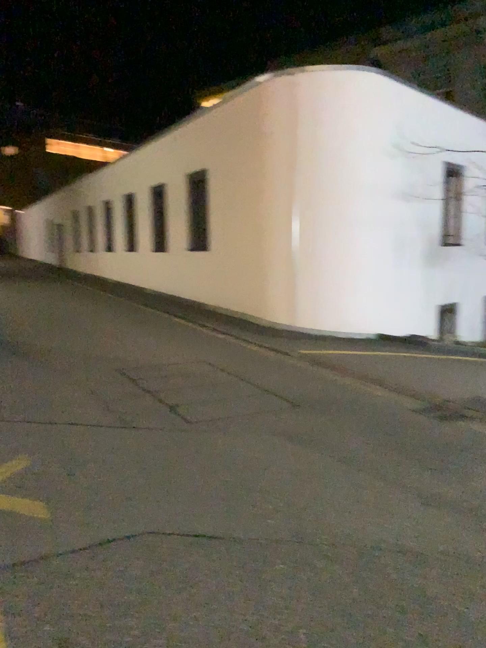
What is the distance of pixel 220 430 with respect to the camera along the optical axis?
14.6ft

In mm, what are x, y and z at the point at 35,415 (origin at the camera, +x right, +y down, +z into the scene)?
(-1776, 845, 4641)

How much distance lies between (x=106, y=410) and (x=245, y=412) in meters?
1.25

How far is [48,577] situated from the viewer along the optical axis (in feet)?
8.18

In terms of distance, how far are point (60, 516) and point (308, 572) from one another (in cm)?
141

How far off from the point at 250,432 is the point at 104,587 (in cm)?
214

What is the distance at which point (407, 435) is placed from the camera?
175 inches

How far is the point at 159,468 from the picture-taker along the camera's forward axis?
3.69m

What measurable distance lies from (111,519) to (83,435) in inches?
52.5

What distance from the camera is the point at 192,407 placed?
500 centimetres

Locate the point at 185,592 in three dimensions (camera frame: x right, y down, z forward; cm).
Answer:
(-26, 123, 241)

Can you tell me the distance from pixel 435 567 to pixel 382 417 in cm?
226

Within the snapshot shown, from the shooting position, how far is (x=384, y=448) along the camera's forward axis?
4168 millimetres

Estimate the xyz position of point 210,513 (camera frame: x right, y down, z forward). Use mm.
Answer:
(-183, 1133, 3104)

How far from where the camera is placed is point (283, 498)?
3.31m

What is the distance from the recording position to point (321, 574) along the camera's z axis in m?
2.57

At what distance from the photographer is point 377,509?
3215 millimetres
